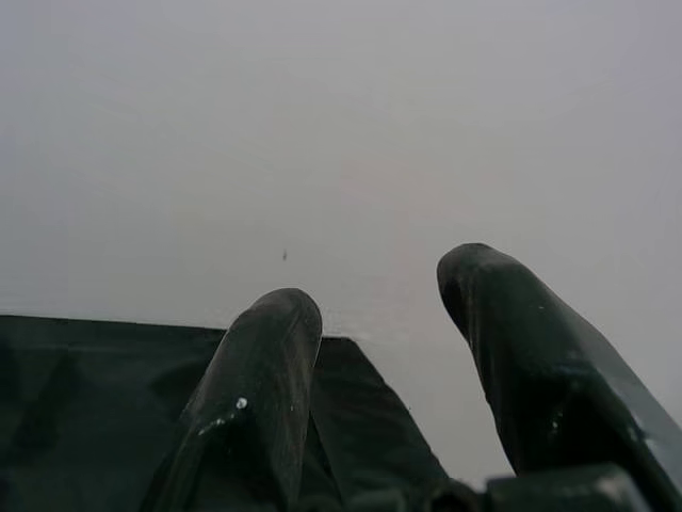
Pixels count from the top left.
How far into the scene is the spot at x=398, y=217, counting from the camera, in centimeters? 55.2 cm
Depth estimate for the spot at x=501, y=106, please. Measure in centimeters. 51.0 cm
In this picture, how far from the camera is the spot at x=478, y=91, in centimeters? 50.0 cm
How far into the scene is the spot at x=376, y=197, counting from the camera, in centimeters? 53.8 cm
